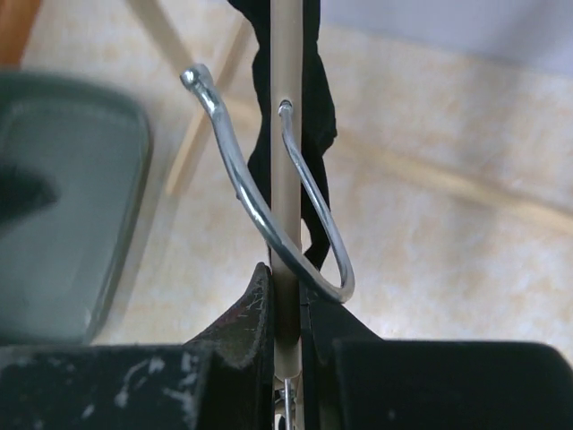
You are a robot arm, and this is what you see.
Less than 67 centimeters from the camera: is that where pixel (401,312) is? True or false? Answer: True
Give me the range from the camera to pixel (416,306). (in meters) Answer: 0.492 meters
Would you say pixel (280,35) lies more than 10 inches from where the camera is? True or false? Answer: False
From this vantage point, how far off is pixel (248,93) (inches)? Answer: 21.4 inches
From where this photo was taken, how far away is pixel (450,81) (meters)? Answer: 0.530 meters
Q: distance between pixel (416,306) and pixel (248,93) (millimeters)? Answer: 367 millimeters
